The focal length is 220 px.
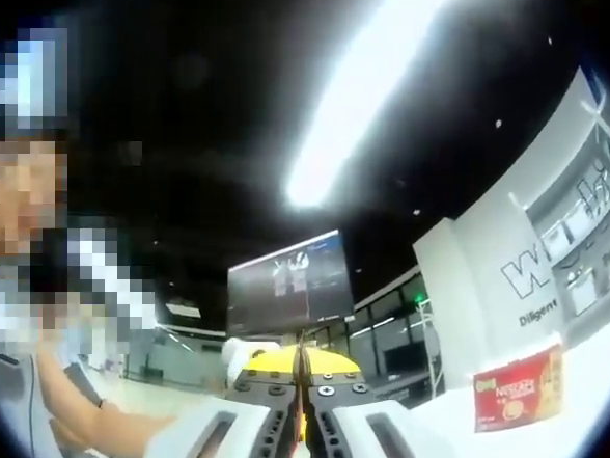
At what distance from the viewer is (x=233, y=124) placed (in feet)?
5.526

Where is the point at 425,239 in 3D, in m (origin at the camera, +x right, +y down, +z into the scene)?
(1.686, 0.120, 2.734)

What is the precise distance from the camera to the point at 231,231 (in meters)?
2.642

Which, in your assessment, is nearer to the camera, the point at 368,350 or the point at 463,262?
the point at 463,262

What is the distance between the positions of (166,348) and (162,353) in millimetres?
191

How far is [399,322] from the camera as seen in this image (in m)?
3.489

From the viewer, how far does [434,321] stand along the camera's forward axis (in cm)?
218.5

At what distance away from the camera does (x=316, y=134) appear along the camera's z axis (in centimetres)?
157.7

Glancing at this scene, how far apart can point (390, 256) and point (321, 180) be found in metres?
1.957

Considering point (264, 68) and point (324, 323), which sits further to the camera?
point (264, 68)

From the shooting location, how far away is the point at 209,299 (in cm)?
396.2

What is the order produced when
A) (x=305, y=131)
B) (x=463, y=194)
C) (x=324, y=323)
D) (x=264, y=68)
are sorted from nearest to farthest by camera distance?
1. (x=324, y=323)
2. (x=264, y=68)
3. (x=305, y=131)
4. (x=463, y=194)

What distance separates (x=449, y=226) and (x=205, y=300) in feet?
14.723

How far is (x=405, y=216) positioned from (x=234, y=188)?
2.021 metres

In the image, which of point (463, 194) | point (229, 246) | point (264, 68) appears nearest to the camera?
point (264, 68)

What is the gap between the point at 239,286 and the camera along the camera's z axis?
0.948m

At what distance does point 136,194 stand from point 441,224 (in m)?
3.870

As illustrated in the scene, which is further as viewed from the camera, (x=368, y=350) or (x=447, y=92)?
(x=368, y=350)

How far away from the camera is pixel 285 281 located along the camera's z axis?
830 millimetres

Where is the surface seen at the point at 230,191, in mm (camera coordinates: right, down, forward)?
(-780, -403, 2210)

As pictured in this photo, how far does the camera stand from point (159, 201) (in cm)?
218.5

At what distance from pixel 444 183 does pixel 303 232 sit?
1.836 meters

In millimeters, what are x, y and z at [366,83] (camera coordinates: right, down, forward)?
(426, -1014, 1233)
